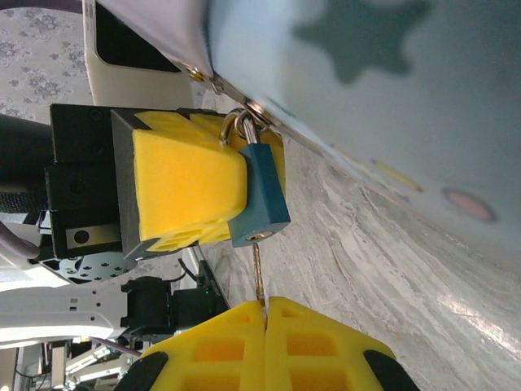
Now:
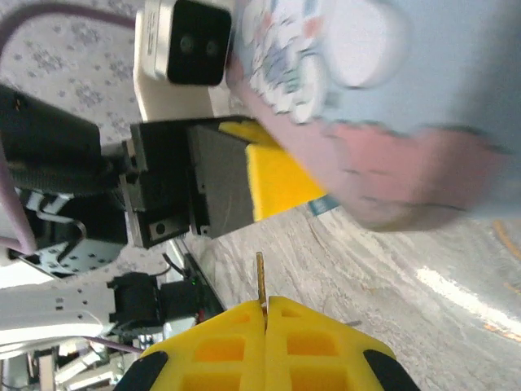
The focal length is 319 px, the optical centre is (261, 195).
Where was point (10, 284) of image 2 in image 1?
[26, 286]
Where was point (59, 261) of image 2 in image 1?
[77, 267]
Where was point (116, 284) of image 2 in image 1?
[130, 288]
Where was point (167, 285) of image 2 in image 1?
[180, 292]
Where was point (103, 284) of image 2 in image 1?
[117, 287]
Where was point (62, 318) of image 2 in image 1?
[74, 319]
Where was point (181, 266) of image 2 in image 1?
[196, 273]
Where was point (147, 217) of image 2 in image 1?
moved
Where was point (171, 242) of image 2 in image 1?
[188, 249]
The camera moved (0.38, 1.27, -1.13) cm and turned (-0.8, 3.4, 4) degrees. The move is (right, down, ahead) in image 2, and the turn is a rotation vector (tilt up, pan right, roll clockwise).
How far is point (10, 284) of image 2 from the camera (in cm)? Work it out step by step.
In image 1: (26, 286)
Lens distortion: small
With the camera's turn undone = (26, 286) rotated by (0.8, -3.4, -4) degrees = (4, 303)
Disparity in y = 303 - 284 = 19 px
Pixels from centre = 303 - 195 = 108 px
Depth = (focal length × move down - pixels from centre × move ahead) / disparity = (319 × 1.27 - 108 × (-1.13)) / 19 = (405.13 - (-122.04)) / 19 = 527.17 / 19 = 27.7 cm
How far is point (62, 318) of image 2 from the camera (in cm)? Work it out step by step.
In image 1: (74, 319)
Lens distortion: small
With the camera's turn undone = (74, 319) rotated by (0.8, -3.4, -4) degrees = (58, 332)
Disparity in y = 332 - 318 = 14 px
Pixels from centre = 332 - 195 = 137 px
Depth = (focal length × move down - pixels from centre × move ahead) / disparity = (319 × 1.27 - 137 × (-1.13)) / 14 = (405.13 - (-154.81)) / 14 = 559.94 / 14 = 40.0 cm
